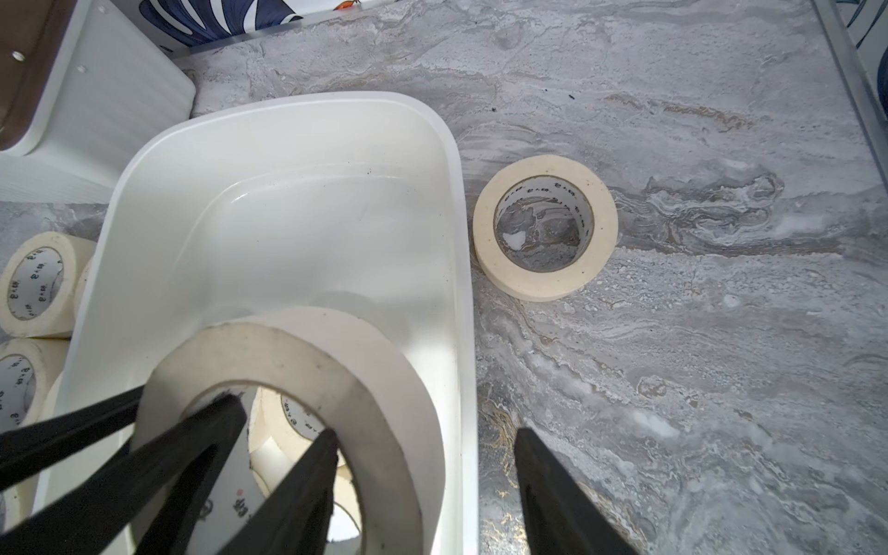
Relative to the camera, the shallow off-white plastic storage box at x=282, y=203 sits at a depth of 35.6 cm.
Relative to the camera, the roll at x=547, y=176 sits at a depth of 27.7 cm.
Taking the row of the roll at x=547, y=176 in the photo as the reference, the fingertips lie below it.
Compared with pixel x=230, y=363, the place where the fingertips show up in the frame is lower.
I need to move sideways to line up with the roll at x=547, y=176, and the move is 10.2 cm right.
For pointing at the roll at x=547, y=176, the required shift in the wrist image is up.
